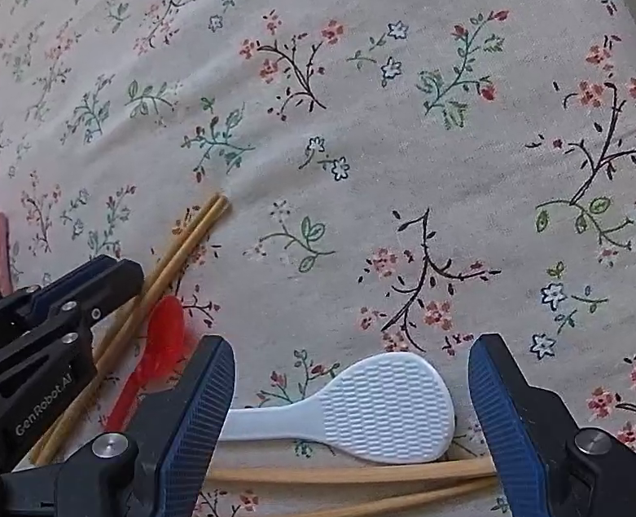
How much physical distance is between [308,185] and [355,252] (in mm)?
36

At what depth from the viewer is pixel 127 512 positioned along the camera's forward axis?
7.0cm

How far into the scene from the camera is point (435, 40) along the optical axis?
0.609ft

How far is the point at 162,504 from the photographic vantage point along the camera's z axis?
0.073 meters

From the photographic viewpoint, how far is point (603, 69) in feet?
0.507

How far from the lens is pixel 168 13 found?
0.857 ft

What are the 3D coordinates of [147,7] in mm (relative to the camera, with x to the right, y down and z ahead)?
(-109, -153, 271)

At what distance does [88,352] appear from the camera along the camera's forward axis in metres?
0.177

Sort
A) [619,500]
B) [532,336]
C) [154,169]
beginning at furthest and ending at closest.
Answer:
[154,169], [532,336], [619,500]

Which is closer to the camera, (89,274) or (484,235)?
(484,235)

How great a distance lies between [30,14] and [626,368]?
0.483 metres

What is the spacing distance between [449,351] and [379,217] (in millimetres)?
58

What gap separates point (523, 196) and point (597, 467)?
0.120 m

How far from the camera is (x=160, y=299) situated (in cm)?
24.0

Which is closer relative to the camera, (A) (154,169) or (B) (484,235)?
(B) (484,235)

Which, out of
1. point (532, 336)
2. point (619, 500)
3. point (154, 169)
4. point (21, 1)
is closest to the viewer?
point (619, 500)

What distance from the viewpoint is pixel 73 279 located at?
22.6cm

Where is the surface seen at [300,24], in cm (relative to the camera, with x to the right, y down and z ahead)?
(-0.9, -10.8, 21.4)

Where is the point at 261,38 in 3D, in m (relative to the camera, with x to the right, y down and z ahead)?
(-0.028, -0.105, 0.224)

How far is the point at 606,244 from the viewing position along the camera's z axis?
6.08 inches

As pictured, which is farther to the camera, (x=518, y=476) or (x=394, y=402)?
(x=394, y=402)

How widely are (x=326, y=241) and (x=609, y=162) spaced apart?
0.115 metres

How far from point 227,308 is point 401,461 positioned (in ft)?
0.331
